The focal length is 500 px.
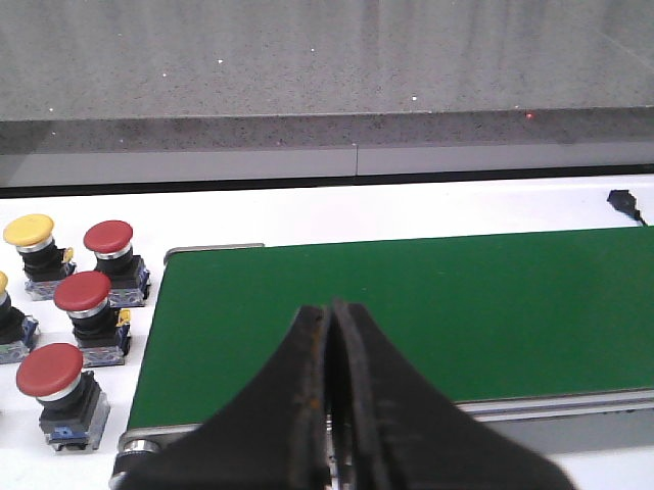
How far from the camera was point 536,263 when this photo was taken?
39.2 cm

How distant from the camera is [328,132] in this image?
0.550m

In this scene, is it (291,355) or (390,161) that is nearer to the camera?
(291,355)

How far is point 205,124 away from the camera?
0.535 m

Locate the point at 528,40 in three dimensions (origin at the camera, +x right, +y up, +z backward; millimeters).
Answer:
(284, 258, -714)

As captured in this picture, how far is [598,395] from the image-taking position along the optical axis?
1.003 ft

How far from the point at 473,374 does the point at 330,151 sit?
324 mm

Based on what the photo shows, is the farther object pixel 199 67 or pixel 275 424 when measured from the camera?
pixel 199 67

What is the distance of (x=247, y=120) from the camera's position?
53.4 cm

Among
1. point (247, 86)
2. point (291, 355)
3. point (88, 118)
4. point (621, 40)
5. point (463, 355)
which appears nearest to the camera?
point (291, 355)

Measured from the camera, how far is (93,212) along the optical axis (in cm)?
55.6

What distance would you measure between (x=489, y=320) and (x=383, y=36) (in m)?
0.510

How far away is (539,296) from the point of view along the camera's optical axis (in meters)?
0.366

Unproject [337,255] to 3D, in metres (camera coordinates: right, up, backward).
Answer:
(0.008, -0.027, -0.400)

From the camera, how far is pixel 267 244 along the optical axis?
0.515 meters

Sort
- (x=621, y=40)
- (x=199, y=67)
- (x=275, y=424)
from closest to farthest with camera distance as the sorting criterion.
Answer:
(x=275, y=424)
(x=199, y=67)
(x=621, y=40)

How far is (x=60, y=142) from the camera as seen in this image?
541 mm

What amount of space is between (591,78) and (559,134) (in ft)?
0.343

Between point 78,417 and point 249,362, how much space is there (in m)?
0.118

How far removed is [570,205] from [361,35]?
0.377 meters

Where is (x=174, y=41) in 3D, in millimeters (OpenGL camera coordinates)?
(-215, 254, -707)

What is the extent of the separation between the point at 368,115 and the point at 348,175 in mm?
88

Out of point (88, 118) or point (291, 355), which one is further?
point (88, 118)
